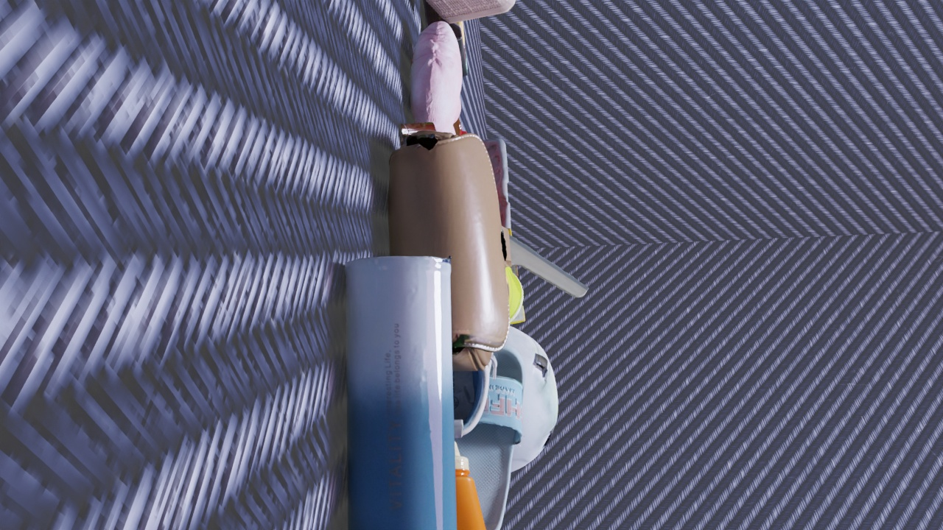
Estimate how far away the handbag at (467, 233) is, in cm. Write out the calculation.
Opposite edges: (430, 140), (461, 370)
Physical span: about 19.3 cm
Apparent span = sqrt((461 - 430)^2 + (370 - 140)^2) = 232 px
Focal length: about 680 px
Distance = focal length * physical span / apparent span = 680 * 19.3 / 232 = 56.6 cm
